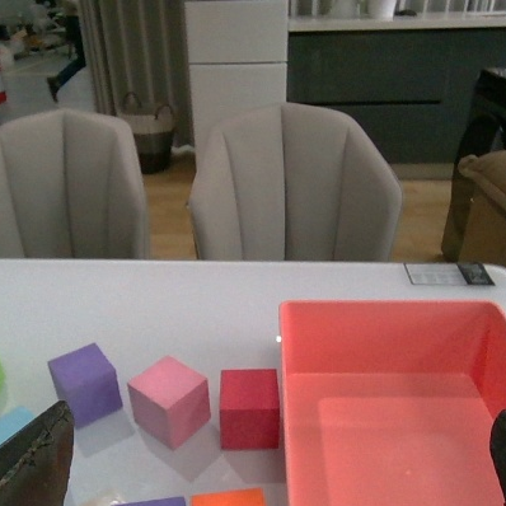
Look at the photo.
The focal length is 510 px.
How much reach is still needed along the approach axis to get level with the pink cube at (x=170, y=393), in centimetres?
33.3 centimetres.
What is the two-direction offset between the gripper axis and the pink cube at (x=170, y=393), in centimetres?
8.1 centimetres left, 26.4 centimetres down.
